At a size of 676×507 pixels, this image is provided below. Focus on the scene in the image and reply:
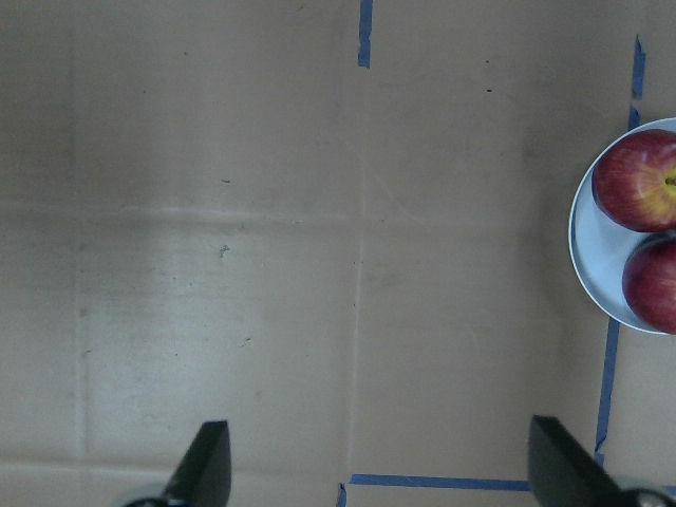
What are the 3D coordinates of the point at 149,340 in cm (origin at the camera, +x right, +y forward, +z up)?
(-17.2, 44.3, -7.9)

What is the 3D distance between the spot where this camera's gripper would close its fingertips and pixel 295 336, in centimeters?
28.8

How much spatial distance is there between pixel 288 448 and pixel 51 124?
1.173ft

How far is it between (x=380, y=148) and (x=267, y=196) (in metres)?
0.107

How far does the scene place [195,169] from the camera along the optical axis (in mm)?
429

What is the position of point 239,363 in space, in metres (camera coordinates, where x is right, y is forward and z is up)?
(-0.091, 0.445, -0.100)

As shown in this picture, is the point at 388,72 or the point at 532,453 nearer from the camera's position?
the point at 532,453

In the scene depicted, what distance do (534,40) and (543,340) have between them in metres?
0.262

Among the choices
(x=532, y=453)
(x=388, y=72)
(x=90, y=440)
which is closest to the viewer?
(x=532, y=453)

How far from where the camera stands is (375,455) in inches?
17.80

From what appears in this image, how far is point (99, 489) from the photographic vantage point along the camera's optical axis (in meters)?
0.456

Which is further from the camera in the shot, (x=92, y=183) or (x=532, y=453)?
(x=92, y=183)

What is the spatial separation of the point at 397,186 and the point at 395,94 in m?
0.079

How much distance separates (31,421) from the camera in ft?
1.482

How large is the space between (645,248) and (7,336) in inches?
22.16

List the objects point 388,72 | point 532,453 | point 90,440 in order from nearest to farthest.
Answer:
1. point 532,453
2. point 388,72
3. point 90,440

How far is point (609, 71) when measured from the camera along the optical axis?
420 millimetres

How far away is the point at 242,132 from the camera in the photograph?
42.7 centimetres

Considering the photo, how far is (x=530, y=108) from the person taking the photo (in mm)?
423

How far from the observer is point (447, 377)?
0.445m

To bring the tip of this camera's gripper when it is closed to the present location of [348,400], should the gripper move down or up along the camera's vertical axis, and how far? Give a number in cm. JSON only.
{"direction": "down", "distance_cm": 7.7}

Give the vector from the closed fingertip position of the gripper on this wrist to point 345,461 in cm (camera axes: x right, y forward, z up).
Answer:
(-0.6, 29.3, -13.4)

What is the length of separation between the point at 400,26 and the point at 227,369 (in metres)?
0.336

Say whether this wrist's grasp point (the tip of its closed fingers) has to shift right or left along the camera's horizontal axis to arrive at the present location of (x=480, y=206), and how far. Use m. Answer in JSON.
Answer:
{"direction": "right", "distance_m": 0.111}

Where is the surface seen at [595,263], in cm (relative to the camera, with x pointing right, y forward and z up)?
(22.3, 42.9, -0.9)

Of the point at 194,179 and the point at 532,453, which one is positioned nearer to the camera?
the point at 532,453

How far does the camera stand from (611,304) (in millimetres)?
427
